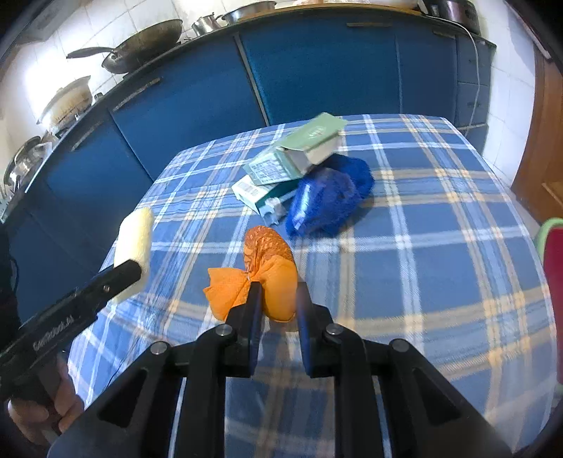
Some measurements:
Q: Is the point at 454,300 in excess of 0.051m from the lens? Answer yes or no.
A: Yes
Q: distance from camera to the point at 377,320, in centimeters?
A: Somewhere near 12.4cm.
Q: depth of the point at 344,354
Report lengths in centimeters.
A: The point at 344,354 sits about 6.3cm away.
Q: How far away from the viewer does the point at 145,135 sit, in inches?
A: Roughly 18.2in from the viewpoint.
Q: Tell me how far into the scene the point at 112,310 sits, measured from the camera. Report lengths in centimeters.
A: Somewhere near 19.6cm.
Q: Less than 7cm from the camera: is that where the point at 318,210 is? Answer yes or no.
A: No
